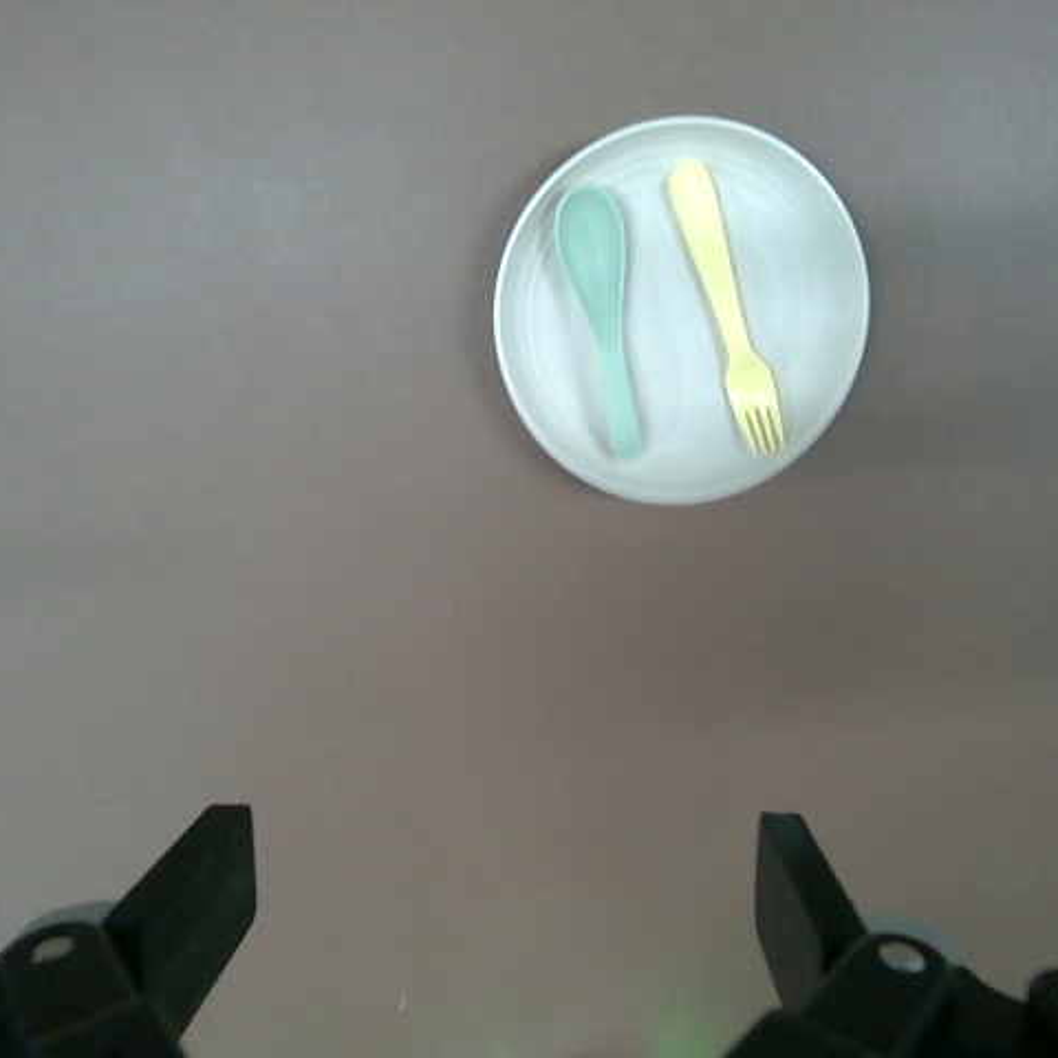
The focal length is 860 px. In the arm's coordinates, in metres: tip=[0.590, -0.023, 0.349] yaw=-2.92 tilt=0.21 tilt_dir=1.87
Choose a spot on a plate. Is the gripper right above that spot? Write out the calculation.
Plate: pixel (816, 309)
Where the gripper would land: (531, 467)
Offset right in the picture ≈ 0.161 m
Offset up in the picture ≈ 0.087 m
Picture right, in the arm's axes = (cos(yaw), sin(yaw)) = (cos(-2.92), sin(-2.92)) = (-0.976, -0.220)
Picture up, in the arm's axes = (-sin(yaw), cos(yaw)) = (0.220, -0.976)
Move = offset right × picture right + offset up × picture up = 0.161 × (-0.976, -0.220) + 0.087 × (0.220, -0.976) = (-0.138, -0.120) m
Target = tip + move = (0.590, -0.023) + (-0.138, -0.120) = (0.452, -0.143) m
Distance to move = √((-0.138)² + (-0.120)²) = 0.183 m
Lined up (within 0.02 m)? 0.183 ≥ 0.02, so no
